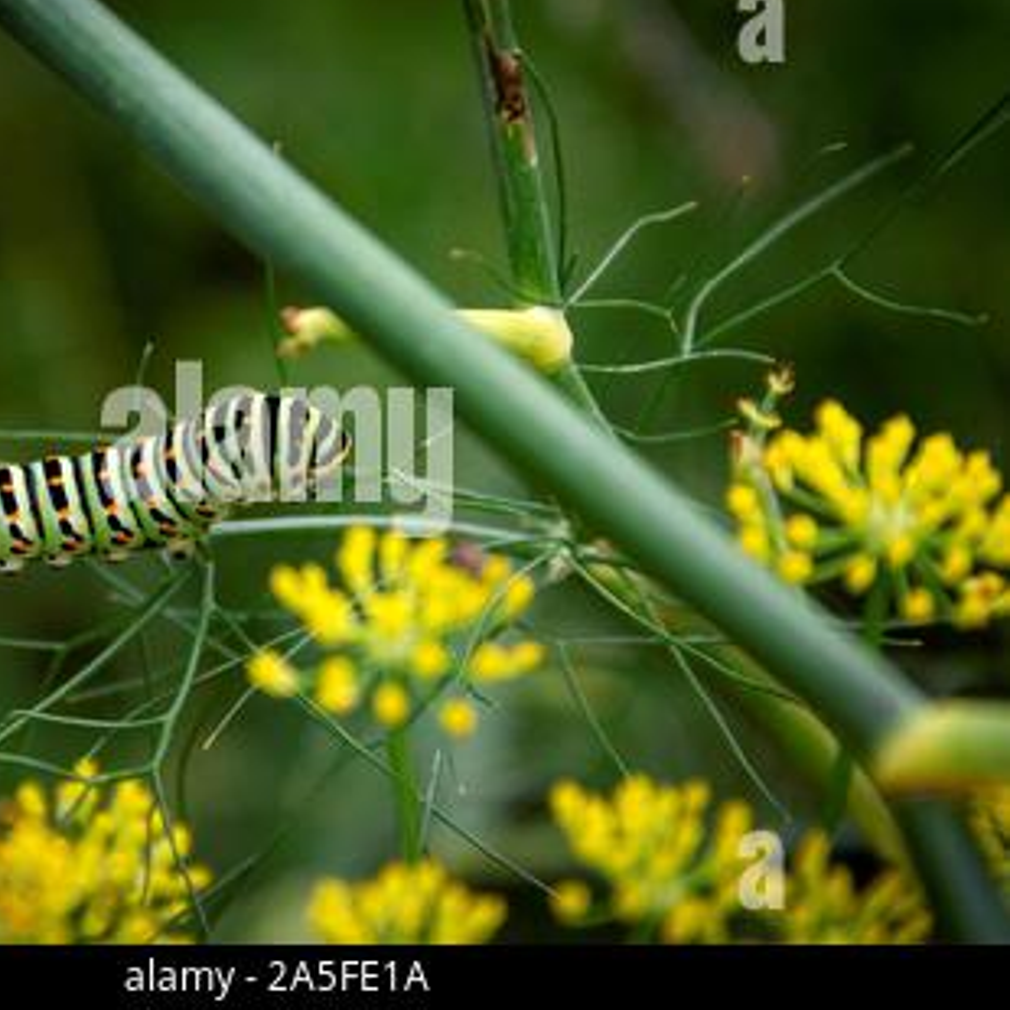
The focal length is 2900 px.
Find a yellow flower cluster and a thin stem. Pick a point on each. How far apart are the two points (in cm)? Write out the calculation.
Yellow flower cluster: at (47, 878), depth: about 24.2 cm
Thin stem: at (405, 793), depth: about 24.1 cm
Offset across the image: about 3.1 cm
Depth offset = 24.2 - 24.1 = 0.1 cm
Distance = sqrt(offset across the image^2 + depth offset^2) = sqrt(3.1^2 + 0.1^2) = 3.1 cm
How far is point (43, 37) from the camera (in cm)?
20.8
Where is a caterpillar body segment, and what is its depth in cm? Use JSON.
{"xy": [118, 490], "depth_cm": 24.7}
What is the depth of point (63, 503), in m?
0.250
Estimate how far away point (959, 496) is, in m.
0.223
